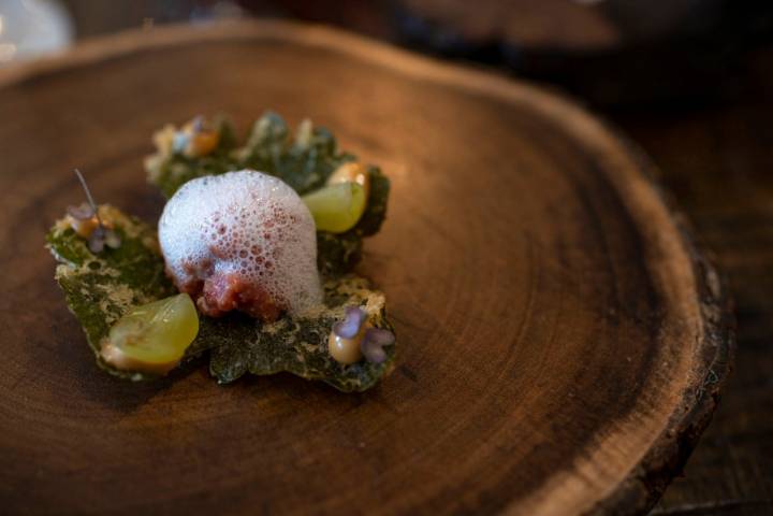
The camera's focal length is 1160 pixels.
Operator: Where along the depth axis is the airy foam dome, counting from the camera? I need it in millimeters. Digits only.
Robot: 272
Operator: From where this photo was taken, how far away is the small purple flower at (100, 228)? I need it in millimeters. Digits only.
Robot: 278
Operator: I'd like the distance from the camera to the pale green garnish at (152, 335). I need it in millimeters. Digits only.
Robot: 258
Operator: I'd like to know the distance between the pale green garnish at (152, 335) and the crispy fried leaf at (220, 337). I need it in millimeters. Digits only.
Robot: 18
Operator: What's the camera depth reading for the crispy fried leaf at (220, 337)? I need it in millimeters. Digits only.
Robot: 269
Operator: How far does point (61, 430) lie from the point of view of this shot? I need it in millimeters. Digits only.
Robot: 255
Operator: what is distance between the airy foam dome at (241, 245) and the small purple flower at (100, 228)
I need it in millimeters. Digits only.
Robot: 35
